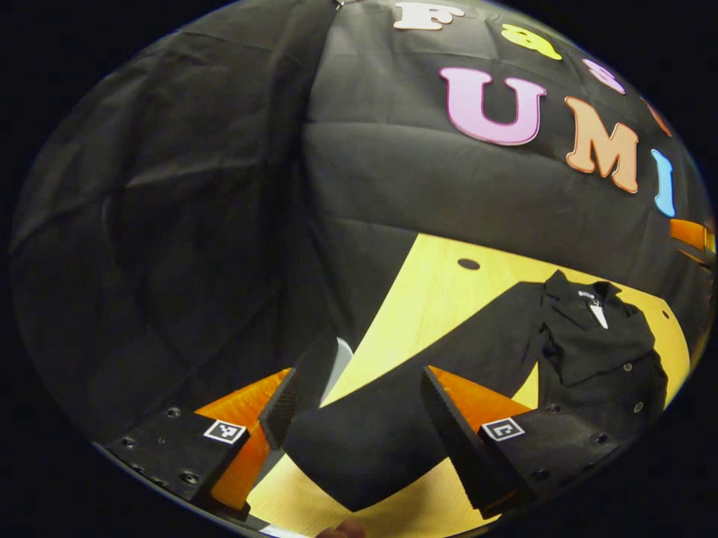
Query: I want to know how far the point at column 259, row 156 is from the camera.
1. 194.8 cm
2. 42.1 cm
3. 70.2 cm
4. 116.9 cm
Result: 2. 42.1 cm
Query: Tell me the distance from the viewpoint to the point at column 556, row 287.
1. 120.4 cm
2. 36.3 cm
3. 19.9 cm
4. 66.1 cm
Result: 2. 36.3 cm
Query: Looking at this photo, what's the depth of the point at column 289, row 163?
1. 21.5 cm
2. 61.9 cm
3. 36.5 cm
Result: 2. 61.9 cm
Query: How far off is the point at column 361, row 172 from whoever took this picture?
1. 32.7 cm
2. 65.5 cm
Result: 2. 65.5 cm
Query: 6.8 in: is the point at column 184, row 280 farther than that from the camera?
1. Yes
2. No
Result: 1. Yes
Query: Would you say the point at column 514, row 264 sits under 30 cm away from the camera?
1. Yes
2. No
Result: 2. No
